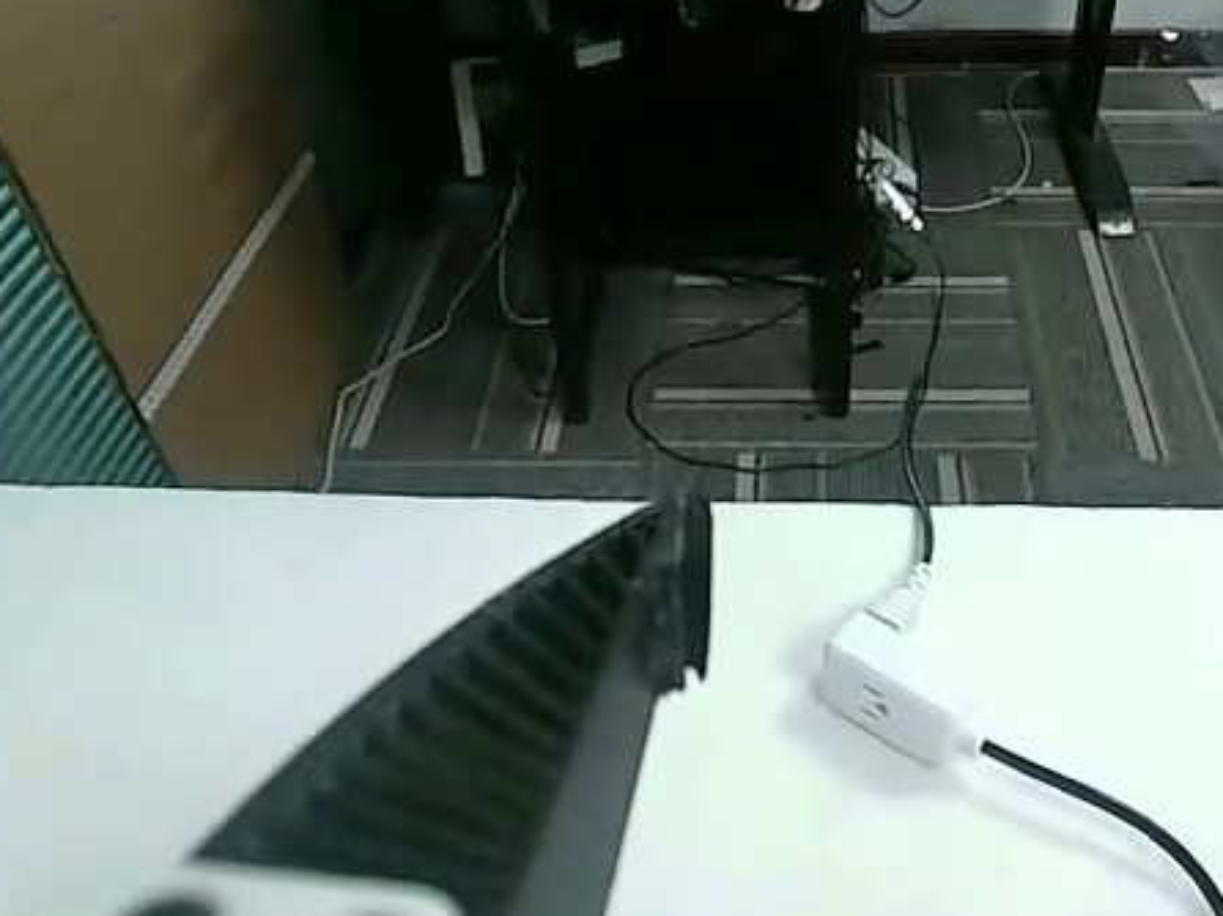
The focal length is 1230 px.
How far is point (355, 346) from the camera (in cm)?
161.8
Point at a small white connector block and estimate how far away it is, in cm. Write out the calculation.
Position in the image: (873, 681)
Edge pixels: (830, 645), (976, 743)
Size in pixels = sqrt((976 - 830)^2 + (743 - 645)^2) = 176 px
Actual size ≈ 5.3 cm
Depth = focal length * actual size / size in pixels = 1230 * 5.3 / 176 = 37.0 cm
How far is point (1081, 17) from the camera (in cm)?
183.5
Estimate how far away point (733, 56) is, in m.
1.599
